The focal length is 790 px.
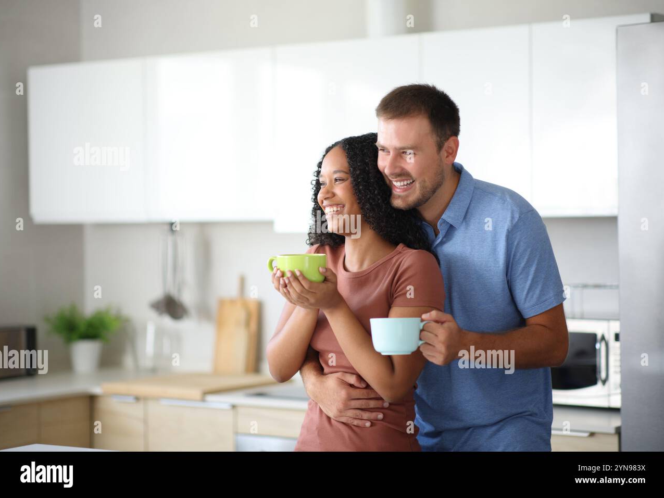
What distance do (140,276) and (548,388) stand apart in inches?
107

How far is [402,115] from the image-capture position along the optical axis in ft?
4.54

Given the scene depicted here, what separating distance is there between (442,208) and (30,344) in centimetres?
254

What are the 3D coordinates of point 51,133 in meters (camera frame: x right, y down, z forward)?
(-1.26, -0.52, 3.55)

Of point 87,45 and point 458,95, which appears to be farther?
point 87,45

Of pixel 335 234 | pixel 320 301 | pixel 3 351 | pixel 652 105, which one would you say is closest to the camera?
pixel 320 301

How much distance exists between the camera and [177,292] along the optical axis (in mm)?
3718

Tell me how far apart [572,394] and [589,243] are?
62 cm

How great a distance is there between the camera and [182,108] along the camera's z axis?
3253mm

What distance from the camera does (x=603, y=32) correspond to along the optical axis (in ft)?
8.31

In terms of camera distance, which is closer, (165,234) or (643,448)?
(643,448)

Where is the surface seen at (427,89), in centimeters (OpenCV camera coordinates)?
(17, -29, 142)

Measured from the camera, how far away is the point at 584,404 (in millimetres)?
2601

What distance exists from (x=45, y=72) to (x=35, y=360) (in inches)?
51.6

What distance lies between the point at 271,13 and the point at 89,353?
177 centimetres

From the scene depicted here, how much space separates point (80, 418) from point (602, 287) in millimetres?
2105

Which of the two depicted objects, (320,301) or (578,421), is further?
(578,421)

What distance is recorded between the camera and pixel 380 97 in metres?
2.85

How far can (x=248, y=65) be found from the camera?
10.2 feet

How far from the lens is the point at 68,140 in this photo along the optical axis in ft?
11.6

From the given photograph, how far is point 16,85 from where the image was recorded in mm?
3624

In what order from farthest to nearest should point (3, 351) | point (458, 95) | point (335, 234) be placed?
1. point (3, 351)
2. point (458, 95)
3. point (335, 234)

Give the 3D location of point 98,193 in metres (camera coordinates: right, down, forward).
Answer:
(-1.02, -0.25, 3.46)
